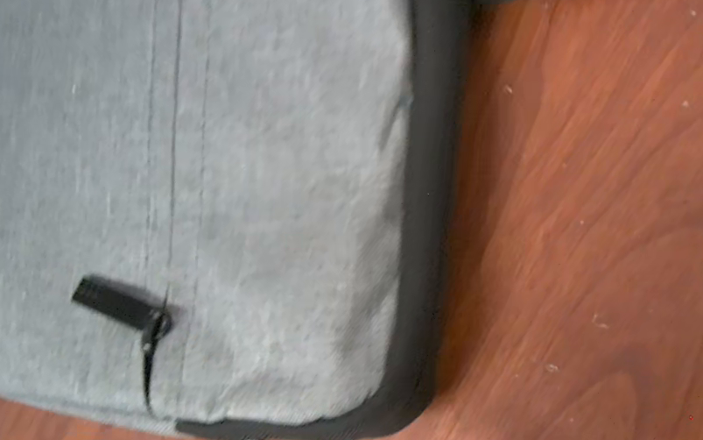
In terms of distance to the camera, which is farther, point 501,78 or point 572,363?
point 501,78

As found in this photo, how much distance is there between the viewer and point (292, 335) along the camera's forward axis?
155 mm

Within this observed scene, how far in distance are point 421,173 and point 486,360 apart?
47mm

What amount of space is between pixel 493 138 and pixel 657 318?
62 mm

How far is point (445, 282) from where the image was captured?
0.158 m

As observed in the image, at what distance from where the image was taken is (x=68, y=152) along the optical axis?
212mm

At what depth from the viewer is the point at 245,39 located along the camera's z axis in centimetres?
17.8

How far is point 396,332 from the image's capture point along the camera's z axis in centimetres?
14.6

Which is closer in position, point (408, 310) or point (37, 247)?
point (408, 310)

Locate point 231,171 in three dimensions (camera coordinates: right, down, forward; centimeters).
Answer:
(-3.0, -1.0, 17.3)

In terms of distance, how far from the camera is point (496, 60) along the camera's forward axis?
0.163 metres

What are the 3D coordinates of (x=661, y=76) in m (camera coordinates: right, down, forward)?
(0.076, -0.033, 0.139)

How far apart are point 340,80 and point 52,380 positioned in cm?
13.1

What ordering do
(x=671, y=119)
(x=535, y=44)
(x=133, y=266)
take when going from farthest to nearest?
(x=133, y=266) → (x=535, y=44) → (x=671, y=119)

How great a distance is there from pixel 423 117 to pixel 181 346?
9.0 centimetres

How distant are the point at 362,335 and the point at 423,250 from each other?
2.5 cm

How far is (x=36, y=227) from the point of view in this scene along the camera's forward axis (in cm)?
21.8

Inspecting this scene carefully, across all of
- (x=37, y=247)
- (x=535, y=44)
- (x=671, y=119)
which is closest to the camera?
(x=671, y=119)

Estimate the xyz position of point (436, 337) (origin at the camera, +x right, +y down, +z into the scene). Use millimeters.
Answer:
(22, 28, 150)

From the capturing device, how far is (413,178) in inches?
5.84

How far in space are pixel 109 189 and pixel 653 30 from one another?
158 mm

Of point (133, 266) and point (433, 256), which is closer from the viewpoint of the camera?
point (433, 256)

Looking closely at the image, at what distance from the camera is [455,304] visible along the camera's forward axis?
0.512 ft
